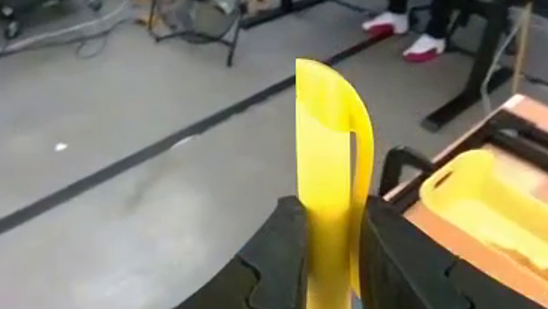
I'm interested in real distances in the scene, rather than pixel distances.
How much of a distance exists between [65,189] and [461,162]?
157.0cm

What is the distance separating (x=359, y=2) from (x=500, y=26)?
131.4 cm

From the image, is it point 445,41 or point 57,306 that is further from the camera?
point 445,41

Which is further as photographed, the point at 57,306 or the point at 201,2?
the point at 201,2

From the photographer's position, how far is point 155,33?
277.0 cm

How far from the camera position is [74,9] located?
9.854ft

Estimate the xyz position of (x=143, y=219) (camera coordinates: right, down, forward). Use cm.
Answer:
(-44.7, 22.3, 168.9)

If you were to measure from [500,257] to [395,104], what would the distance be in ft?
6.04

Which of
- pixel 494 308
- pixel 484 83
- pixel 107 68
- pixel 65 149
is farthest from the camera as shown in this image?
pixel 107 68

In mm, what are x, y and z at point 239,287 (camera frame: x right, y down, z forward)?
(-5, 18, 66)

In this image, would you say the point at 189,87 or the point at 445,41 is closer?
the point at 189,87

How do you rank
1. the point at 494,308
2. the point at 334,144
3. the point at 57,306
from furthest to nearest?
the point at 57,306, the point at 334,144, the point at 494,308

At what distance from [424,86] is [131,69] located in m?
1.48

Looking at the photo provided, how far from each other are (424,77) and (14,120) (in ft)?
6.37

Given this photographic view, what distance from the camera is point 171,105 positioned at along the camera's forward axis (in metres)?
2.23

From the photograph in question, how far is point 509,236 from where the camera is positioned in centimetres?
58.8

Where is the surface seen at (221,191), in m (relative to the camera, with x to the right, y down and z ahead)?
(-0.192, 0.134, 1.799)

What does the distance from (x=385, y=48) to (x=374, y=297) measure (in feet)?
9.01

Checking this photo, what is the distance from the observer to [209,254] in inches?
62.00

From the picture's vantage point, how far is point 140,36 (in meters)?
2.77

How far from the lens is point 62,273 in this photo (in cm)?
151.3

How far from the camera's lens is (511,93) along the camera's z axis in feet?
7.60

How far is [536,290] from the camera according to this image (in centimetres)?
46.9
